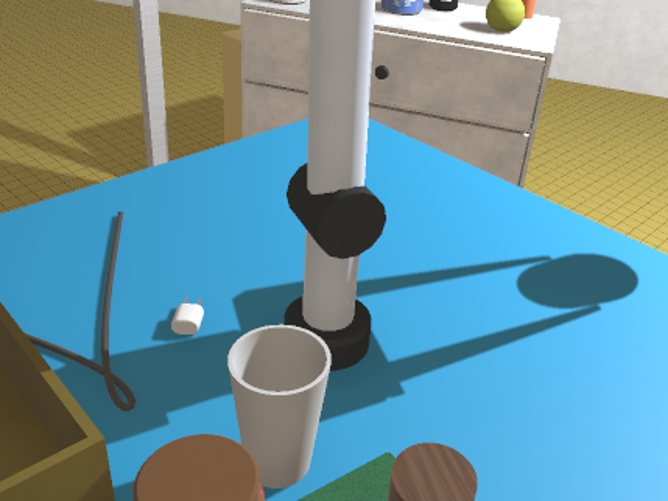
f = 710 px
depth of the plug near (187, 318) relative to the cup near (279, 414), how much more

17.8 centimeters

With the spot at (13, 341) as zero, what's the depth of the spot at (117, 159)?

193.9 centimeters

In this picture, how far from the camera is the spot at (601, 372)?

63.5 centimeters

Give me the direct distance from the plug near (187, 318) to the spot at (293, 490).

19.7 centimeters

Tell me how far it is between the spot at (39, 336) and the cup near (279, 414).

28.4 centimeters

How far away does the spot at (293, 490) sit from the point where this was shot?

51.8 centimeters

